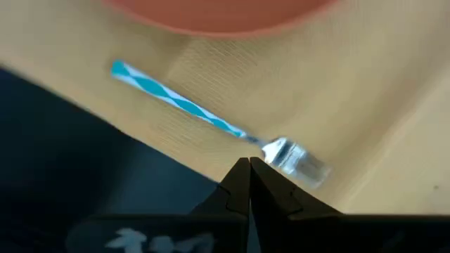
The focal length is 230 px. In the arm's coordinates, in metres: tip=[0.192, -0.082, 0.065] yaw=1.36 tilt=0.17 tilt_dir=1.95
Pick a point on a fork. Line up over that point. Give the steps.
Fork: pixel (204, 115)
Where the gripper would land: (228, 129)
Gap right in the image ≈ -0.018 m
Gap up in the image ≈ 0.012 m
Image right, in the arm's axes = (cos(yaw), sin(yaw)) = (cos(1.36), sin(1.36)) = (0.209, 0.978)
Image up, in the arm's axes = (-sin(yaw), cos(yaw)) = (-0.978, 0.209)
Move = gap right · image right + gap up · image up = -0.018 · (0.209, 0.978) + 0.012 · (-0.978, 0.209) = (-0.015, -0.015) m
New position = tip + move = (0.192, -0.082) + (-0.015, -0.015) = (0.177, -0.097) m
Length of the move = √((-0.015)² + (-0.015)²) = 0.021 m
Lined up before moving (within 0.02 m)? 0.021 ≥ 0.02, so no
